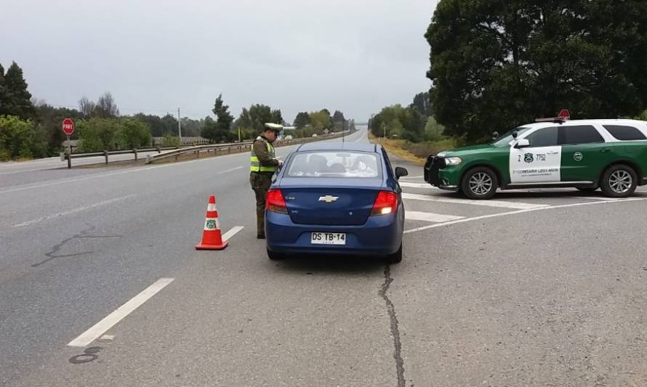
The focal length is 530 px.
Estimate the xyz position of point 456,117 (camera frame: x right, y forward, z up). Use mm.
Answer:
(6504, 25828, 3742)

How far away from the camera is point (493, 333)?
4.25 meters

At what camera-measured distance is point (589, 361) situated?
3723mm

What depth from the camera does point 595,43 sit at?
20172mm

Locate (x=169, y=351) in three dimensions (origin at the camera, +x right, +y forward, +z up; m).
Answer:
(-1.14, 3.90, -1.17)

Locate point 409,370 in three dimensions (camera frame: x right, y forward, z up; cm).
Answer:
(59, 359, -121)

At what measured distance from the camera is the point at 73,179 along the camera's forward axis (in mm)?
18812

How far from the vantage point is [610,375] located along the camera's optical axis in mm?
3521

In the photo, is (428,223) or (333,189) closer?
(333,189)

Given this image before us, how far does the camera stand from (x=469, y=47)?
2241 cm

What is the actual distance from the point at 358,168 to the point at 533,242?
2.94m

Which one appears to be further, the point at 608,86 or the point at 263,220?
the point at 608,86

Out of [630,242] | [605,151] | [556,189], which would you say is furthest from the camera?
[556,189]

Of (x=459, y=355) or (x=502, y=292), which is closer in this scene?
(x=459, y=355)

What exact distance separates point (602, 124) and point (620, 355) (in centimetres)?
994

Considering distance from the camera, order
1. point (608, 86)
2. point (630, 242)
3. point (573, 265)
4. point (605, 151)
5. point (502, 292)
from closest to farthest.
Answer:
point (502, 292)
point (573, 265)
point (630, 242)
point (605, 151)
point (608, 86)

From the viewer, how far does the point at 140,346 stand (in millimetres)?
3977

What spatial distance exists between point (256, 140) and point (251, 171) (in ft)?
1.69

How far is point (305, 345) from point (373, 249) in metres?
2.10

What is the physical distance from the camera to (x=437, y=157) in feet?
41.0

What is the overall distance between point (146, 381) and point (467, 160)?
996 centimetres

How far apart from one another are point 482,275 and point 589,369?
2372 mm

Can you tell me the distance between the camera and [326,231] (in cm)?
598
